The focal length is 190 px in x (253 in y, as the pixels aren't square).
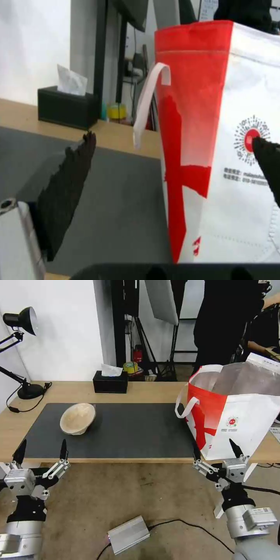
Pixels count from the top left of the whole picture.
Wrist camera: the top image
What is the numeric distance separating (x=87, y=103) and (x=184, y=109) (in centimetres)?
56.9

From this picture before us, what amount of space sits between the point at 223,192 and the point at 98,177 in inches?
14.16

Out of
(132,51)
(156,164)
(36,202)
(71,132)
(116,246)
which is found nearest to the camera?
(36,202)

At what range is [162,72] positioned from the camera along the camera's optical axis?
28.1 cm

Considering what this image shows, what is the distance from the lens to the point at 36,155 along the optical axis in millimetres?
561

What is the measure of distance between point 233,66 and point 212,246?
0.17 meters

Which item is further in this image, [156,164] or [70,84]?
[70,84]

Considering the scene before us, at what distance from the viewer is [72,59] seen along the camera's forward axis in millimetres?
915

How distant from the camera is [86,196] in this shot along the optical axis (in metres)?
0.45

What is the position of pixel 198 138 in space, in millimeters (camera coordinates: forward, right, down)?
(235, 74, -1)

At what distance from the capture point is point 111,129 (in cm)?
82.9

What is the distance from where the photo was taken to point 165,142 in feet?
0.97

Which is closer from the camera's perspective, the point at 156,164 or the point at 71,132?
the point at 156,164

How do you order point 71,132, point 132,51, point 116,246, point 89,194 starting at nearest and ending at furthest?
1. point 116,246
2. point 89,194
3. point 71,132
4. point 132,51

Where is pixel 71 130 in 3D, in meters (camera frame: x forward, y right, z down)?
(0.755, -0.261, -0.029)

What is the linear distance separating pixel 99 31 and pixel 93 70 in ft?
0.67

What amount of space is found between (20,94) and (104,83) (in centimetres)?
45.2

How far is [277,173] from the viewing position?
0.09 metres

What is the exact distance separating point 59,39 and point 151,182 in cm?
67.8

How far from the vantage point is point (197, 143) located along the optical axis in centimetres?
23.6

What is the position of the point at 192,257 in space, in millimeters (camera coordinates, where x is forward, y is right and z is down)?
(255, 72, 122)

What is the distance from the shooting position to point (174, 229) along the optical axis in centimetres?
28.7

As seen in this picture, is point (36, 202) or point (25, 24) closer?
point (36, 202)
